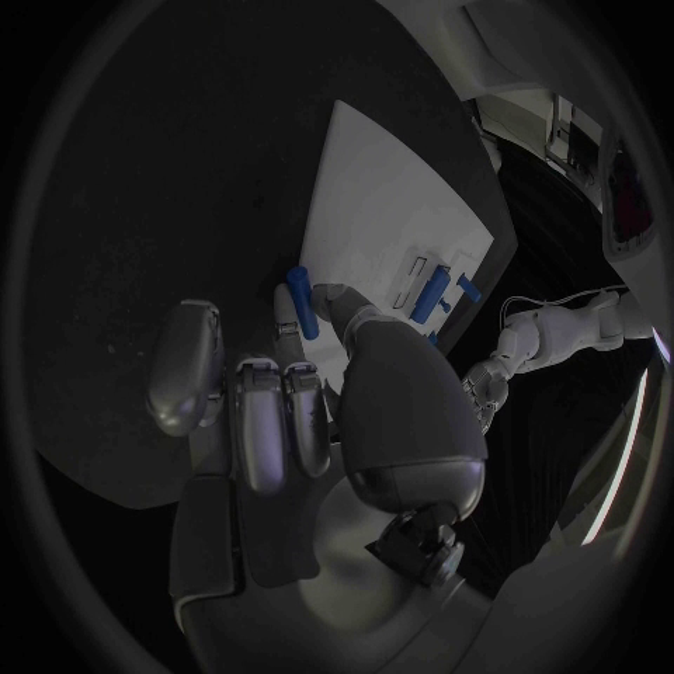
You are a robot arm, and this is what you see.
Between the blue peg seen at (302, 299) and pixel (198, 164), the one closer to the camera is pixel (198, 164).
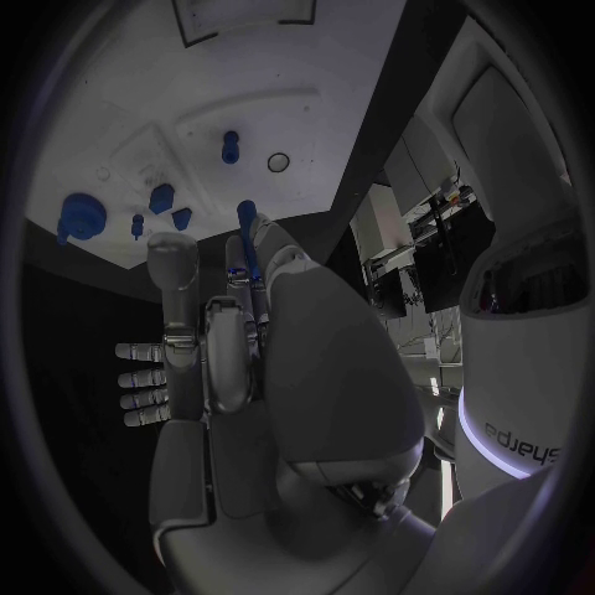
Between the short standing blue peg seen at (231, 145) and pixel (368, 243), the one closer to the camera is the short standing blue peg seen at (231, 145).
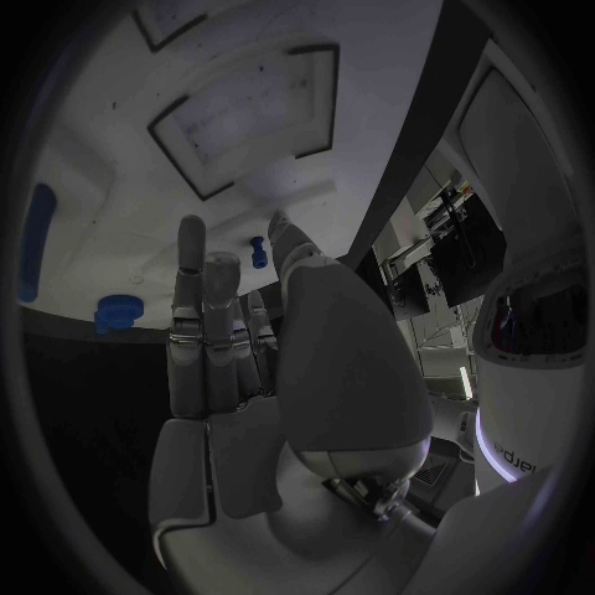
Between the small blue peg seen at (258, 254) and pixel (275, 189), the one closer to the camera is pixel (275, 189).
